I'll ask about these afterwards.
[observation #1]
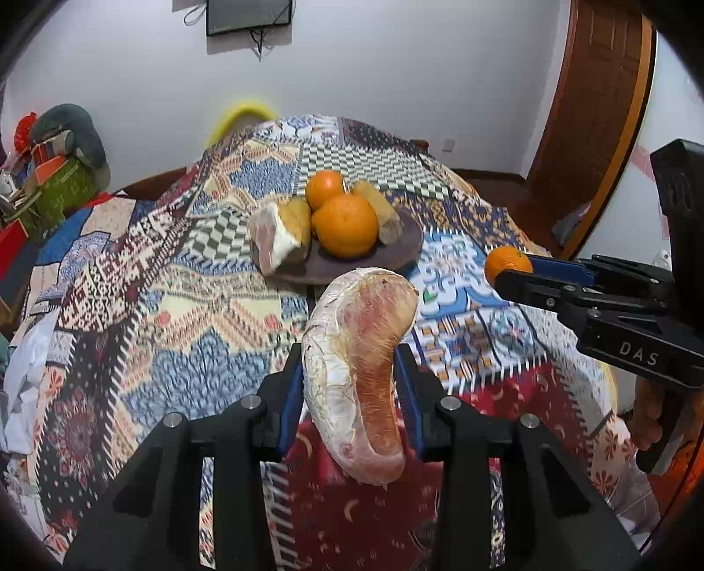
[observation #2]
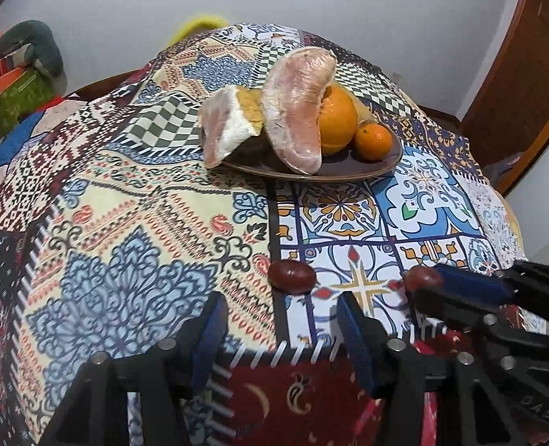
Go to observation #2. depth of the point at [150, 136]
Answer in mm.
205 millimeters

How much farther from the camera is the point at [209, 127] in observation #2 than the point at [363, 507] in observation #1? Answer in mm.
59 millimeters

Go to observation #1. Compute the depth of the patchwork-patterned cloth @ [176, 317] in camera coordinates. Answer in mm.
209 millimeters

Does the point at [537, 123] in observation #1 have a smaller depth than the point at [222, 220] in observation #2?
no

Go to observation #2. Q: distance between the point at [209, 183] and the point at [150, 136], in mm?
94 millimeters

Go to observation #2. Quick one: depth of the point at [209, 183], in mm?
179 millimeters

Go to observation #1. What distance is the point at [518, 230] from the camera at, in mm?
378 millimeters

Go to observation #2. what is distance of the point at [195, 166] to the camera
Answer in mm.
186 millimeters

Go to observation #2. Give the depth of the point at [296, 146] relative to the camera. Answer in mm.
164 millimeters

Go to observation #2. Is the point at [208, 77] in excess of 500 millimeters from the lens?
no

